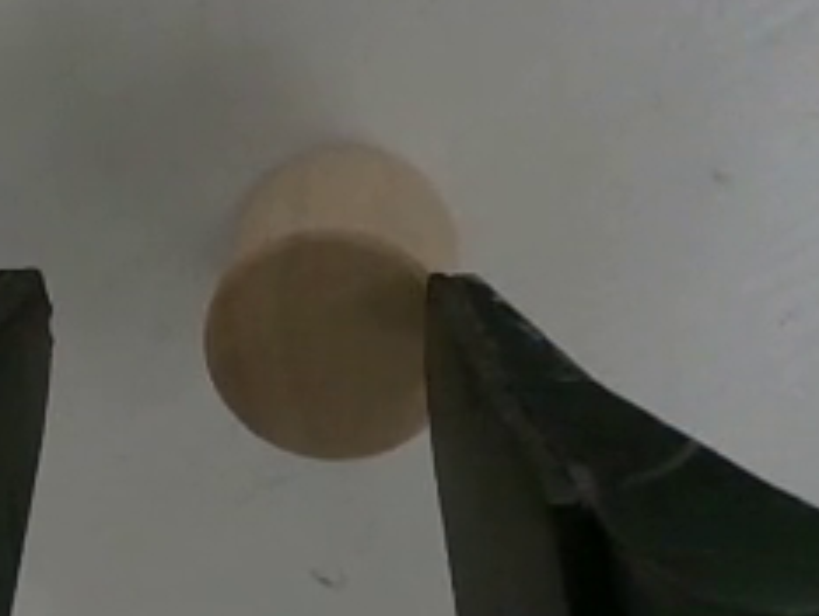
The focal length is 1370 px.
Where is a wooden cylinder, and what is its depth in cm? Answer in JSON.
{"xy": [344, 232], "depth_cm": 15.1}
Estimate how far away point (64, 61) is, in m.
0.177
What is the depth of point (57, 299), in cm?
18.8
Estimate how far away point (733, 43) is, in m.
0.167
